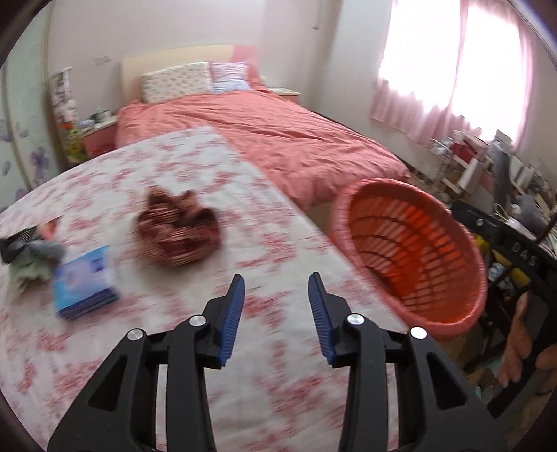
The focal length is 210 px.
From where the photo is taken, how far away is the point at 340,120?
265.6 cm

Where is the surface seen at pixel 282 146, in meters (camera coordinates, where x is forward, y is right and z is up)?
(0.947, 0.024, 0.372)

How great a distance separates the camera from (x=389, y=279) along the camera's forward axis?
44.4 centimetres

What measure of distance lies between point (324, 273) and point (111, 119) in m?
2.213

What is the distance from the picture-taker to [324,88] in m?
2.610

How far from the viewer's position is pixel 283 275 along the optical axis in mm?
182

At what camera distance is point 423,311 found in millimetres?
324

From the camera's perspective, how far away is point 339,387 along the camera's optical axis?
0.383 ft

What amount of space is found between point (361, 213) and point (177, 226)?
0.303 meters

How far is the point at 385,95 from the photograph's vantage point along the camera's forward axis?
1925mm

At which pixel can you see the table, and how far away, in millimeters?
[267, 359], 130 millimeters

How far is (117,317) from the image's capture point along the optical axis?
0.128 meters

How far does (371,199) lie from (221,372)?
1.120 ft

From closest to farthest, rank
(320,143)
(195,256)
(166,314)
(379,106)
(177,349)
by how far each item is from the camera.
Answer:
1. (177,349)
2. (166,314)
3. (195,256)
4. (320,143)
5. (379,106)

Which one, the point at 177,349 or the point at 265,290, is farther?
the point at 265,290

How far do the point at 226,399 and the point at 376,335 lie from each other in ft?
0.361

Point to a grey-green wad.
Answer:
[33,261]

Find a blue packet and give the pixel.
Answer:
(85, 282)

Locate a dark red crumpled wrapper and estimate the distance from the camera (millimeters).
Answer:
[179, 229], 170 millimeters

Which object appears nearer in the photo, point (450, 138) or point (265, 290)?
point (265, 290)

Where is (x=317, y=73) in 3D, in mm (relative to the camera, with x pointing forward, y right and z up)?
(2512, 579, 2247)
